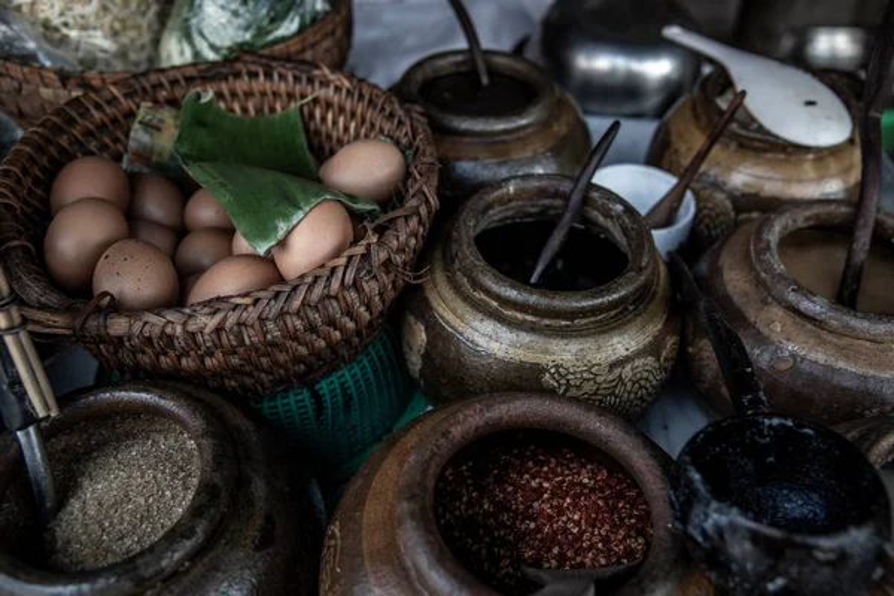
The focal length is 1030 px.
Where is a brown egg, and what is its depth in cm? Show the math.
Position in the image: (81, 240)
Opposite edges: (55, 282), (108, 201)
Size in pixels = √((108 - 55)² + (282 - 201)²) = 97 px
Real size ≈ 5.6 cm
Distance from the camera = focal length × real size / size in pixels = 1030 × 5.6 / 97 = 59.5 cm
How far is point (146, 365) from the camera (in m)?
0.558
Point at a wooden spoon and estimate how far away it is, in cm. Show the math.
Position in the image: (574, 203)
Opposite edges: (532, 285), (616, 121)
Size in pixels = √((616 - 532)² + (285 - 121)²) = 184 px
Real size ≈ 11.1 cm
Distance from the camera = focal length × real size / size in pixels = 1030 × 11.1 / 184 = 62.1 cm
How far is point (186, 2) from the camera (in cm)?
79.6
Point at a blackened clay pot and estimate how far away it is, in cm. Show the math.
Position in the image: (543, 322)
Opposite edges: (409, 301), (677, 319)
Size in pixels = √((677 - 409)² + (319 - 301)²) = 269 px
Real size ≈ 15.5 cm
Distance from the camera = focal length × real size / size in pixels = 1030 × 15.5 / 269 = 59.3 cm
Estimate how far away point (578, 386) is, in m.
0.582
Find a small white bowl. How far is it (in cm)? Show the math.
Position in the image: (647, 195)
Opposite edges: (608, 166), (687, 233)
Size in pixels = √((687 - 608)² + (233 - 166)²) = 104 px
Real size ≈ 7.8 cm
Distance from the camera = focal length × real size / size in pixels = 1030 × 7.8 / 104 = 77.2 cm
